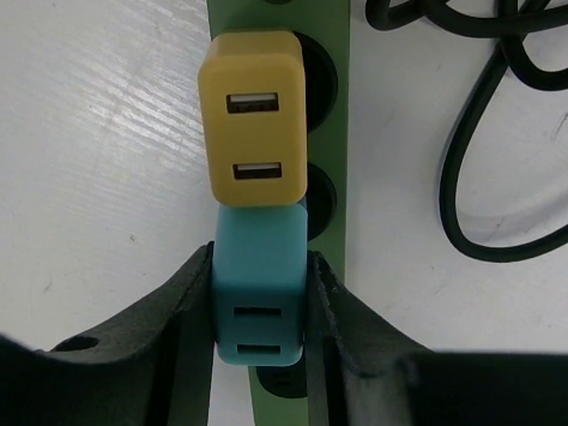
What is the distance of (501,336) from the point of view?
0.261 meters

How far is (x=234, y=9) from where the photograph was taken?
0.146 metres

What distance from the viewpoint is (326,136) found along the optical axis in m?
0.170

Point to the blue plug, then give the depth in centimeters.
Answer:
(258, 261), 12.7 centimeters

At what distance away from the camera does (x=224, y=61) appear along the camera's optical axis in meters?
0.108

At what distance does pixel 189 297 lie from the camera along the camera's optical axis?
102 mm

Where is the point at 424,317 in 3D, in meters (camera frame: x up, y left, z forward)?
(-0.056, -0.075, 0.251)

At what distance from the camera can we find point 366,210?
0.217 metres

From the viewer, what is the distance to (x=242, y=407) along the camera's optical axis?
27.8 centimetres

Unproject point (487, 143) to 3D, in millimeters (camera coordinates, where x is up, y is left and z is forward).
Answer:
(30, -89, 203)

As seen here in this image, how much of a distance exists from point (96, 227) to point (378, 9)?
0.152m

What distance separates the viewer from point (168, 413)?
2.96 inches

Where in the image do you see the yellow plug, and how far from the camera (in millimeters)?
(253,135), 116 millimeters

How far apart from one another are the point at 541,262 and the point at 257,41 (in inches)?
7.63

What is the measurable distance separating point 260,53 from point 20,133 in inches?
5.14

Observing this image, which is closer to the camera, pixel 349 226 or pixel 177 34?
pixel 177 34

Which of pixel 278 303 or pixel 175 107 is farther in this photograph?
pixel 175 107

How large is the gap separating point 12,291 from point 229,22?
0.565ft

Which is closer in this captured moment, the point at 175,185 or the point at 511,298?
the point at 175,185
